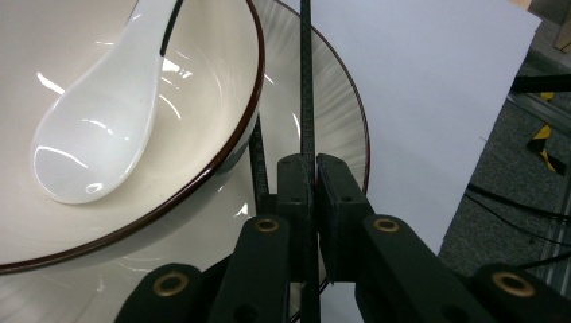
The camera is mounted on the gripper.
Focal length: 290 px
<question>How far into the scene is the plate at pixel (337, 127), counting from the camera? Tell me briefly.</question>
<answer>Estimated at 13.6 centimeters.</answer>
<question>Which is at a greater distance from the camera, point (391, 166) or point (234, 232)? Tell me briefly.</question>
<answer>The farther one is point (391, 166).</answer>
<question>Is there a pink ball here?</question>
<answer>No, there is no pink ball in view.</answer>
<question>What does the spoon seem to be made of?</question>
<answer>It seems to be made of glossy white ceramic.</answer>
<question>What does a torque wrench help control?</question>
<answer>How tightly a bolt is turned</answer>
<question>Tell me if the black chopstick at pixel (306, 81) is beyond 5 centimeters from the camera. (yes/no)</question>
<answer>yes</answer>
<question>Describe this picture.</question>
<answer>A dark gripper holds a thin black stick beside a cream bowl with a white spoon in it, with a dark-rimmed plate below on a white surface.</answer>
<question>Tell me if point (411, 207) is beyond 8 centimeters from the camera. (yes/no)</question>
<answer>yes</answer>
